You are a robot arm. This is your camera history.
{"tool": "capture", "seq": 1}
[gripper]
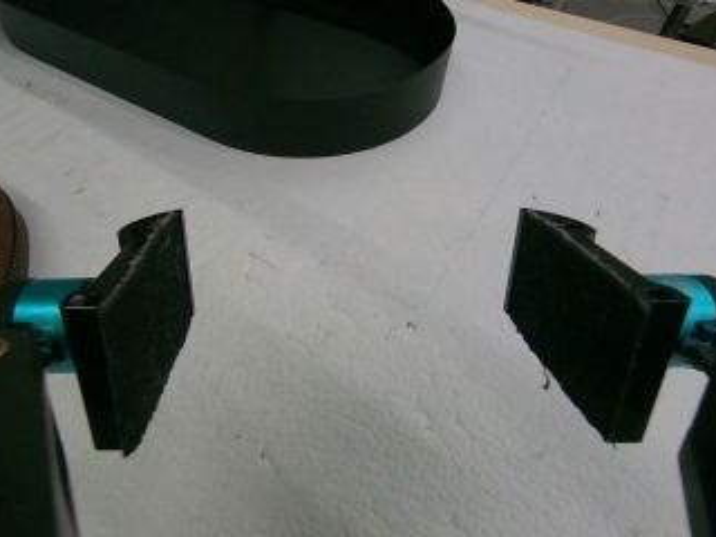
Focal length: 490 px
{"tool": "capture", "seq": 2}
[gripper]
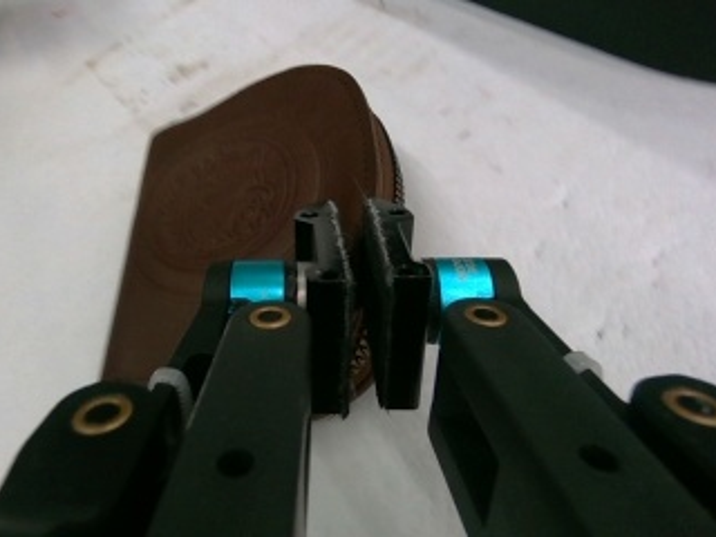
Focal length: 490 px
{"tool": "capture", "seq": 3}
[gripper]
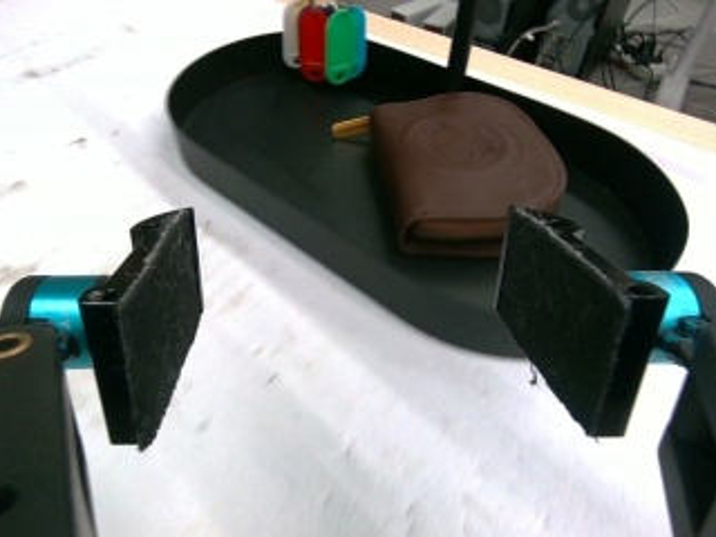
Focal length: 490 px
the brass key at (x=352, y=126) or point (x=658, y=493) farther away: brass key at (x=352, y=126)
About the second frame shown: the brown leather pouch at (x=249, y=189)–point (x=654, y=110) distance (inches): 5.2
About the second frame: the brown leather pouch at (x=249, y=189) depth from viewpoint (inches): 6.5
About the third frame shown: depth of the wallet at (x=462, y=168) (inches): 9.6
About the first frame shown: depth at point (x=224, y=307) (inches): 6.3
